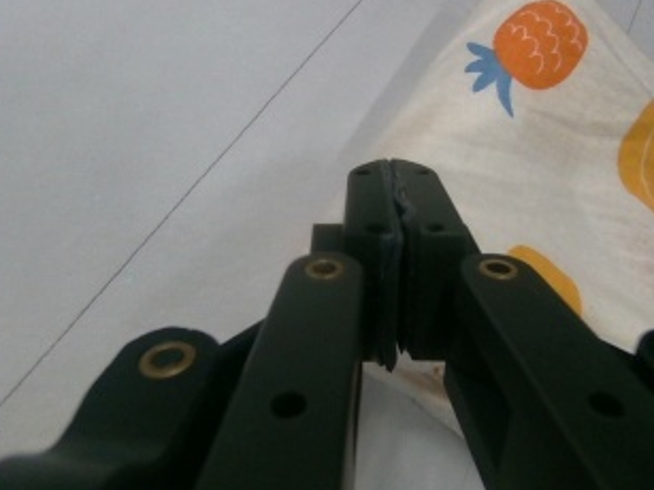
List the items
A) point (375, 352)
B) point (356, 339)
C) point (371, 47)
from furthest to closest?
point (371, 47) > point (375, 352) > point (356, 339)

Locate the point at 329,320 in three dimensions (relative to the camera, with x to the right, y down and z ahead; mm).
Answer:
(0, 11, 65)

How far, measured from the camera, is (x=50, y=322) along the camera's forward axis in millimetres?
95

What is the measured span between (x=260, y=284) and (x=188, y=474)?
0.06 meters

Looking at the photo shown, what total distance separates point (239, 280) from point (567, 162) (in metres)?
0.10

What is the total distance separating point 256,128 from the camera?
0.12 metres

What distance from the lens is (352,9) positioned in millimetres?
149

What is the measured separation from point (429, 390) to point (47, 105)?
0.367 ft

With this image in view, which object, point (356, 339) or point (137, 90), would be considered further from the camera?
point (137, 90)

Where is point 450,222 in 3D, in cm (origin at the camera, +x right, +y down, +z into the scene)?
(2.2, -0.4, 8.2)

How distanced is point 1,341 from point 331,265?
0.219ft

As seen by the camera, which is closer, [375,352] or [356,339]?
[356,339]

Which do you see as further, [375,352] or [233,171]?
[233,171]

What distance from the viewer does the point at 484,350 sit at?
0.07 m

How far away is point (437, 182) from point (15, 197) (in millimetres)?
91

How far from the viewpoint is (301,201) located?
11.9 centimetres

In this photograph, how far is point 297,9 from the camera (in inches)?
5.62

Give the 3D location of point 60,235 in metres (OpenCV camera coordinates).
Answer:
(-0.057, -0.002, 0.102)

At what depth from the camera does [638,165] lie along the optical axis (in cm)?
13.6

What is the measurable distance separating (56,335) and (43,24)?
0.08m

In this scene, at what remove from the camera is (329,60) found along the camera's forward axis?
0.454 feet

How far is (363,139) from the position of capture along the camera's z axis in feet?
0.43

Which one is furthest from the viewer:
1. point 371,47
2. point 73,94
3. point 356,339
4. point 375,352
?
point 371,47
